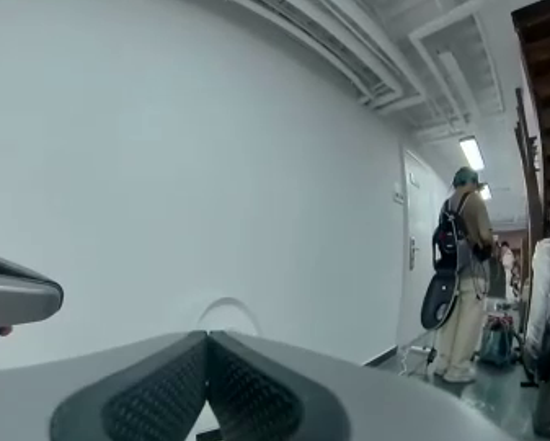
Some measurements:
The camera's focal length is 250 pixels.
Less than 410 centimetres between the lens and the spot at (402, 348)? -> yes
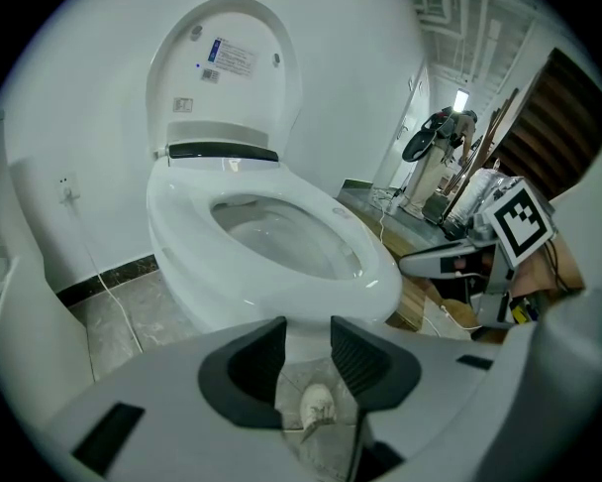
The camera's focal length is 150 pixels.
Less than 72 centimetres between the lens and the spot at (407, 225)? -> no
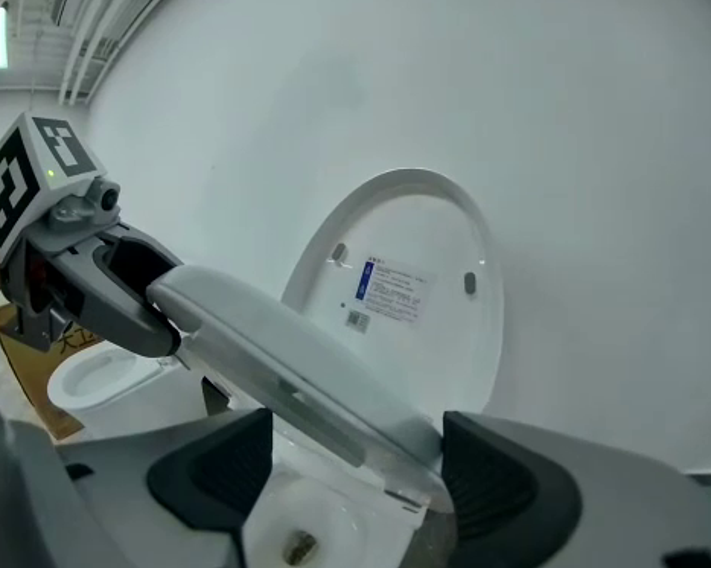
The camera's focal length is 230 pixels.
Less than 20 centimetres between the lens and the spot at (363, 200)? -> no
